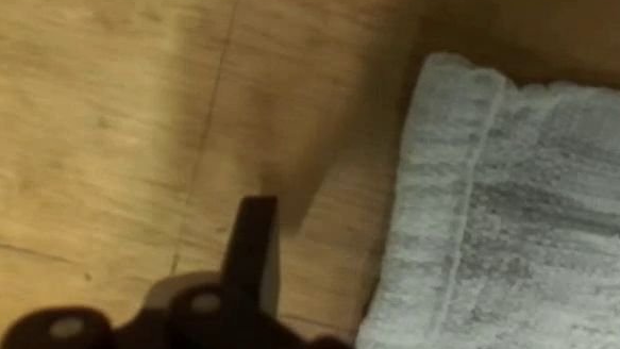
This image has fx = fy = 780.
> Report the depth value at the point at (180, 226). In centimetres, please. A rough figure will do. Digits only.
18
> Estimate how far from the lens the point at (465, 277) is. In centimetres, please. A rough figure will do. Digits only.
18
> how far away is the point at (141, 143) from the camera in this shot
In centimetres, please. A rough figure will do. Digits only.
17
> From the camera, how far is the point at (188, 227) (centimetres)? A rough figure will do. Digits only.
18
